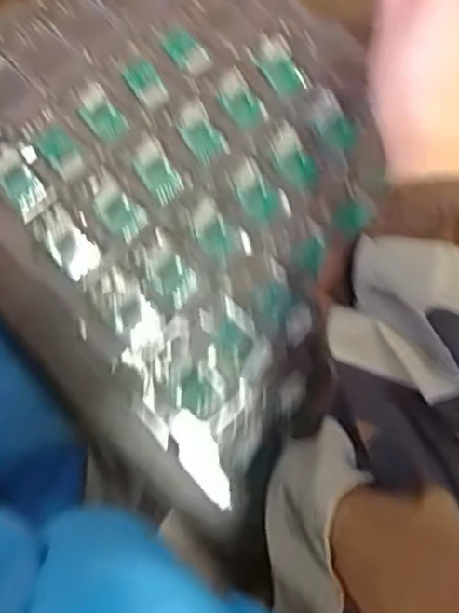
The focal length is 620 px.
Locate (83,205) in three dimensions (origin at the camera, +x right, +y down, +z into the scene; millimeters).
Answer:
(-75, -52, 305)

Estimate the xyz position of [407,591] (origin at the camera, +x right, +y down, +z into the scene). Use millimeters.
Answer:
(47, 75, 193)

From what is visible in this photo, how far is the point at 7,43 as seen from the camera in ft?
0.99

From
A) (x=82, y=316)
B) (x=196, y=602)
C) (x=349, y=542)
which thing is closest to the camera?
(x=196, y=602)

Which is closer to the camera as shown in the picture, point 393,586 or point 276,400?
point 393,586

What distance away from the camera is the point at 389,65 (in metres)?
0.21

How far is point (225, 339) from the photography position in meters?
0.31

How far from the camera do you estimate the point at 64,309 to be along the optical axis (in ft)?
1.00

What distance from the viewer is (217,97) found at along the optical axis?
321mm

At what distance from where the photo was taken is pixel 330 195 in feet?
1.10

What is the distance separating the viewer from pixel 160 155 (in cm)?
31.1

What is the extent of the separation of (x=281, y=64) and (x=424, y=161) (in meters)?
0.15

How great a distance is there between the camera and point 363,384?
20.3 centimetres

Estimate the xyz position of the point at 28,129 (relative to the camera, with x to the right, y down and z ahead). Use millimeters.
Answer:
(-106, -93, 306)

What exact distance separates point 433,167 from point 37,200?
0.19 meters

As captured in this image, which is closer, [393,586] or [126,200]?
[393,586]

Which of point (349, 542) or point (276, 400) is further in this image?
point (276, 400)

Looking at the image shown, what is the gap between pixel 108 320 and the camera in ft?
1.00

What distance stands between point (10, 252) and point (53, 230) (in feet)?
0.08

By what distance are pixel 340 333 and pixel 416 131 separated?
0.233ft

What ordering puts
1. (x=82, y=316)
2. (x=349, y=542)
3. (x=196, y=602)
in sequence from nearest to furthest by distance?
(x=196, y=602), (x=349, y=542), (x=82, y=316)

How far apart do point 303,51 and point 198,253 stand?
125 millimetres

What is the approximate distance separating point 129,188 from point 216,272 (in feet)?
0.20
